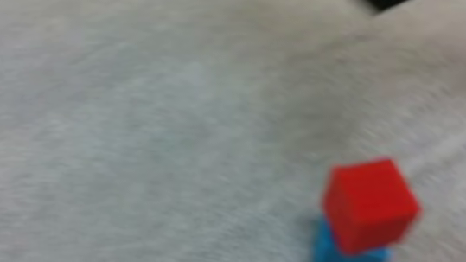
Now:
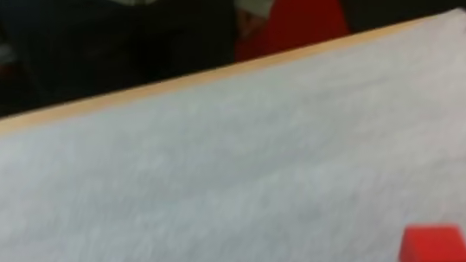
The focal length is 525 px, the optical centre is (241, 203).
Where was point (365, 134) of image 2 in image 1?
[242, 12]
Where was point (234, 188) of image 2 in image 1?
[85, 103]
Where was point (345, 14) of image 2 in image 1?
out of view
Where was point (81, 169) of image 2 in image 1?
out of view
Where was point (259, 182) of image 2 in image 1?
[119, 92]
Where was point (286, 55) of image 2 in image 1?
out of view
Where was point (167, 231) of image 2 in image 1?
out of view
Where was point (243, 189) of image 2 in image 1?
[98, 105]
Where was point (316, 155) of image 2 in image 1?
[187, 45]
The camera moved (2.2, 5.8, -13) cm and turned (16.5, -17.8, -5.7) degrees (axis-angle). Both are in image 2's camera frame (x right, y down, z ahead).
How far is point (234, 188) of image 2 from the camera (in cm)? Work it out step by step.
In image 1: (85, 103)
Lens distortion: small
With the camera's turn undone = (85, 103) rotated by (-16.5, 17.8, 5.7) degrees = (257, 251)
Shift in y = 251 - 188 = 63 px
Pixels from centre = 251 - 203 = 48 px
Depth = (focal length * move down - pixels from centre * move ahead) / shift = (525 * 5.8 - 48 * (-13)) / 63 = (3045 - (-624)) / 63 = 3669 / 63 = 58.2 cm
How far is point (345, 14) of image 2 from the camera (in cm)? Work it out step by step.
In image 1: out of view, so can't triangulate
Depth by eye ≈ 113.3 cm
